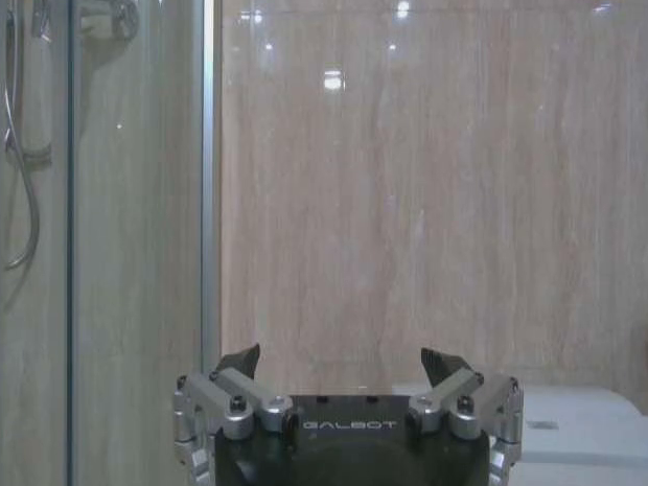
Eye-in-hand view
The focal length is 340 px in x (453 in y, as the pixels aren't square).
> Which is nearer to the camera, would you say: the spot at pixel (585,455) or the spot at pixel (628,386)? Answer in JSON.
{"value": "spot at pixel (585,455)"}
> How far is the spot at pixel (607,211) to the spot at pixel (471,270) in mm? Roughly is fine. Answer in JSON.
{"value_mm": 289}
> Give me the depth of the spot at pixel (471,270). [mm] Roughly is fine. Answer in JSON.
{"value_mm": 724}
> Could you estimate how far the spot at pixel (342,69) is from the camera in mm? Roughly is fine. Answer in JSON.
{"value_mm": 743}
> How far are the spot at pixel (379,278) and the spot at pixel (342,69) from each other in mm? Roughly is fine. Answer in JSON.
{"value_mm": 348}
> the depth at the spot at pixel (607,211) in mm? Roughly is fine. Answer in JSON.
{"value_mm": 699}
